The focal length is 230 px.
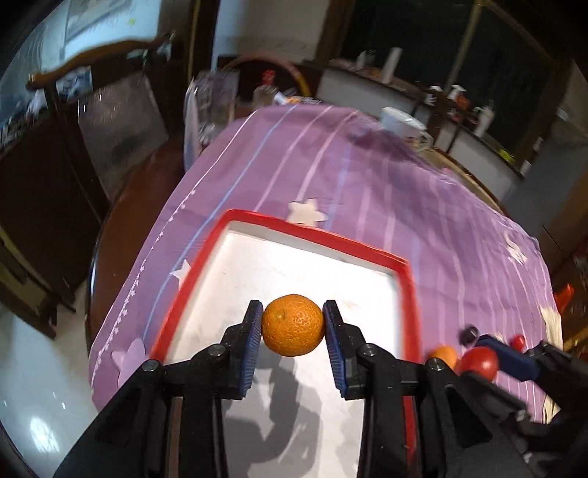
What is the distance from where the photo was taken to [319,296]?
212 mm

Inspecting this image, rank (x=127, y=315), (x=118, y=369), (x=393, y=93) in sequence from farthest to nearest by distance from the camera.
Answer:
(x=393, y=93) > (x=127, y=315) > (x=118, y=369)

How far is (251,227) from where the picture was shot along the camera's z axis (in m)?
0.23

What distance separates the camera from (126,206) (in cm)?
27.1

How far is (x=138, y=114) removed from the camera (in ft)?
1.30

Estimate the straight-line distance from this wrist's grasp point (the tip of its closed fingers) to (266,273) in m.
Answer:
0.09

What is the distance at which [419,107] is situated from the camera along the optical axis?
1.12m

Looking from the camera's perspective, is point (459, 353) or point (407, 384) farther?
point (459, 353)

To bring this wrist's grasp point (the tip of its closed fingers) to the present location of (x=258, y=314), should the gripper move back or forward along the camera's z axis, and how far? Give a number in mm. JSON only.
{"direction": "back", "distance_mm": 19}

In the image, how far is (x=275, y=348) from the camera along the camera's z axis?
109mm

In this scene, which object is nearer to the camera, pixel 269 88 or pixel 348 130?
pixel 348 130

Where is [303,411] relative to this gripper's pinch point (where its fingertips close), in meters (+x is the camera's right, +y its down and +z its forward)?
(0.008, 0.095, 0.014)

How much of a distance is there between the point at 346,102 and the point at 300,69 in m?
0.40

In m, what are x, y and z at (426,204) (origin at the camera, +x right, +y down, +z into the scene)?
(0.253, -0.082, 0.368)

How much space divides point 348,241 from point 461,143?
1.67 m

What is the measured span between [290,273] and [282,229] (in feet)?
0.14

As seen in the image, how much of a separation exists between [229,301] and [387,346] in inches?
6.12

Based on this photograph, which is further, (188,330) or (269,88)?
(269,88)

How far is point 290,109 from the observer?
1.082ft

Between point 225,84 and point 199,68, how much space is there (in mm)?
1278

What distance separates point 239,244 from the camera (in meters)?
0.23

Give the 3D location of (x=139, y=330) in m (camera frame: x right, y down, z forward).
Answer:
(-0.144, 0.078, 0.167)

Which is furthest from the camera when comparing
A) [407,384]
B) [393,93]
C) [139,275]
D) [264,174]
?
[393,93]

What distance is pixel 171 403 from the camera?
6.1cm

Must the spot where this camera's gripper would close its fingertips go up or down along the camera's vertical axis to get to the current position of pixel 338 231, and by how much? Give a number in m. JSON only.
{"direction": "up", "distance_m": 0.055}

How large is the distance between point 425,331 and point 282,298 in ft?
0.62

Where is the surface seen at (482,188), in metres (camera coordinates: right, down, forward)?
(0.773, -0.240, 0.658)
